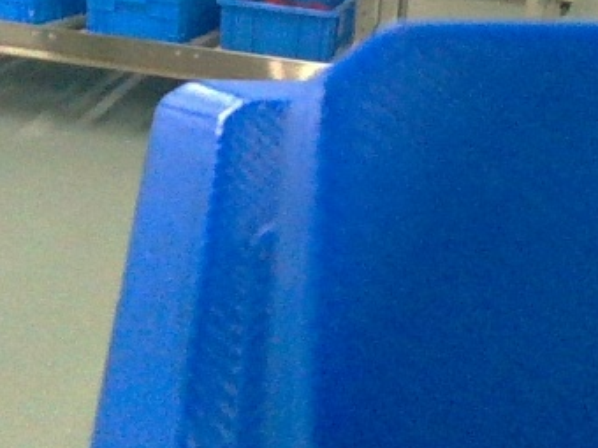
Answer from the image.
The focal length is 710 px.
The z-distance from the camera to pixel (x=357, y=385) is 5.1 centimeters.
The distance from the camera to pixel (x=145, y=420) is 6.7 centimeters.
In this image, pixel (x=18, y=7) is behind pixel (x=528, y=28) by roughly 206.3 centimeters.
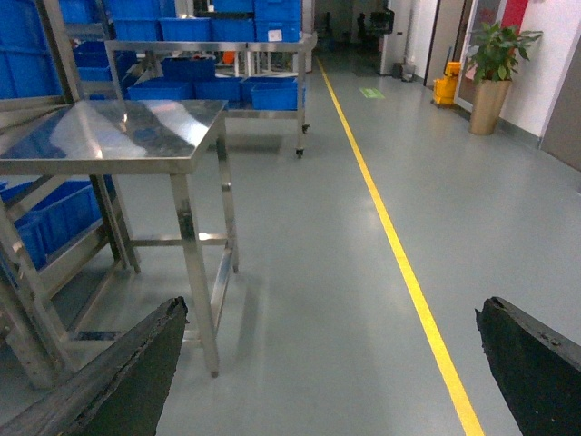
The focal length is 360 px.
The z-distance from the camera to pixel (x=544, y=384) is 7.8 centimeters.
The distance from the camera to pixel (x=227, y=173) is 141.6 centimeters.
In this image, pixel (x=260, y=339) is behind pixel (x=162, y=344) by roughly 126.3 centimeters.
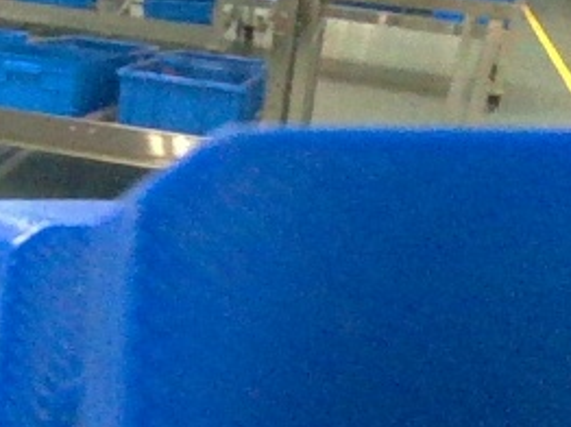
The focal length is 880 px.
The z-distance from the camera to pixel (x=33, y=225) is 7.5 centimeters.
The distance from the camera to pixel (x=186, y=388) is 5.5 centimeters.
